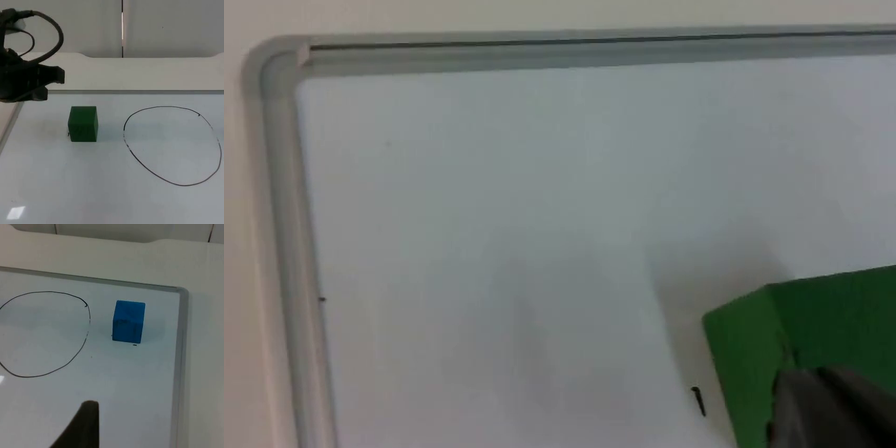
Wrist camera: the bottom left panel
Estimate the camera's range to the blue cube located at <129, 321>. 448 millimetres
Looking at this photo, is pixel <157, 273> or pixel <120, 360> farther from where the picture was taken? pixel <157, 273>
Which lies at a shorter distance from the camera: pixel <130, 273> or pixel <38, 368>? pixel <38, 368>
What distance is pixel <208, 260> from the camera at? 654 millimetres
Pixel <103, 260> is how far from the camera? 658 millimetres
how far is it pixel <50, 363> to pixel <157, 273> 316 millimetres
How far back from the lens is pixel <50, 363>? 456 millimetres
